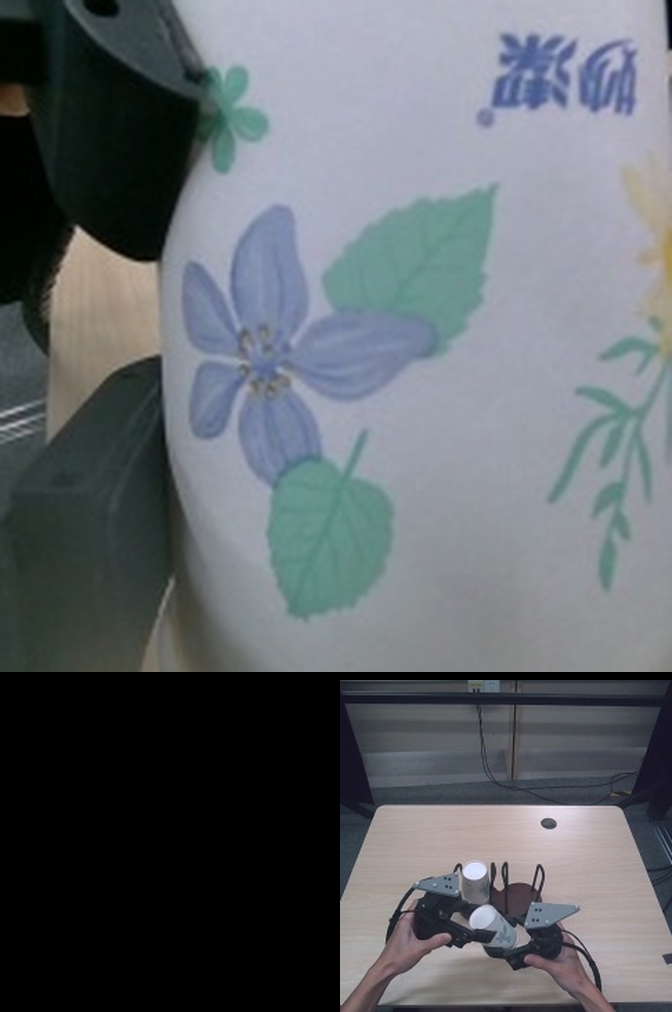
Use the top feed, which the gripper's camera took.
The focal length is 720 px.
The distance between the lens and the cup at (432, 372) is 2.4in.
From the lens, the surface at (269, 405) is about 2.6in away.
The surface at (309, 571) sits 2.6in from the camera.
